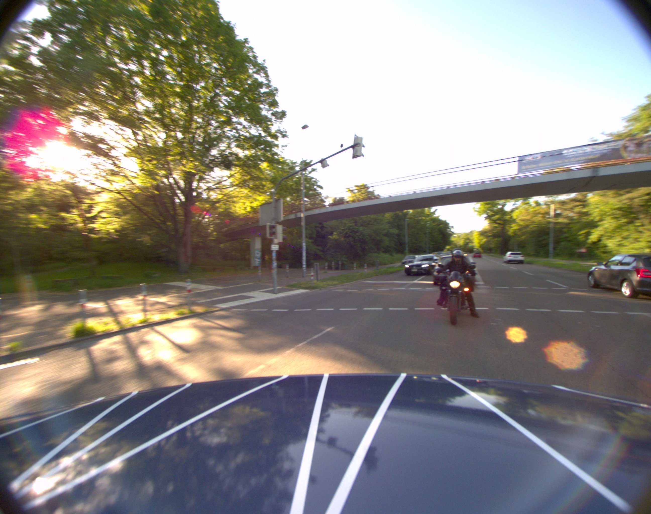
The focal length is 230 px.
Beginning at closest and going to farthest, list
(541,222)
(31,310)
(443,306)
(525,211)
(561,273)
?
(443,306) < (31,310) < (561,273) < (541,222) < (525,211)

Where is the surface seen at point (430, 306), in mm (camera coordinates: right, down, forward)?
(3130, 1432, 6918)

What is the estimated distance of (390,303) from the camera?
25.0ft

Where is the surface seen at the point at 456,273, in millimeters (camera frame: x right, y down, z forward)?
(3225, 343, 5667)

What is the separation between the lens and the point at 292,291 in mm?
11297

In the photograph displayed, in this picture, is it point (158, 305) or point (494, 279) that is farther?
point (494, 279)

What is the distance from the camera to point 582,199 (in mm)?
32841

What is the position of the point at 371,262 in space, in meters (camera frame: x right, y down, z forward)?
(5.56, 0.37, 28.66)

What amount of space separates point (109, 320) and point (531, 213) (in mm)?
64233

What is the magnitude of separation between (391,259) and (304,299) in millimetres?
29754

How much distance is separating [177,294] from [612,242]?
123 ft

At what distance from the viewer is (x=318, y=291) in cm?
1152

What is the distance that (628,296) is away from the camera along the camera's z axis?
7.99 meters

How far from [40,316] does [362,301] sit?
10251 mm

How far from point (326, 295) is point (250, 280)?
745cm

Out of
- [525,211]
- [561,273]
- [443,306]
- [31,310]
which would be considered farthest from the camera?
[525,211]

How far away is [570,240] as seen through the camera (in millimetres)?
32502

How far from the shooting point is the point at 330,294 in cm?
1032

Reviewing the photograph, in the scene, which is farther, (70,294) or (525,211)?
(525,211)

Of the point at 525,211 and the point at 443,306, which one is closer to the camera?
the point at 443,306

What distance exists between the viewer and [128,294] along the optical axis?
10.9 meters

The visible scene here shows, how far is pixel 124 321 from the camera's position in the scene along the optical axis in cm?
658

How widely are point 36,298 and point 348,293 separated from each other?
13810 millimetres
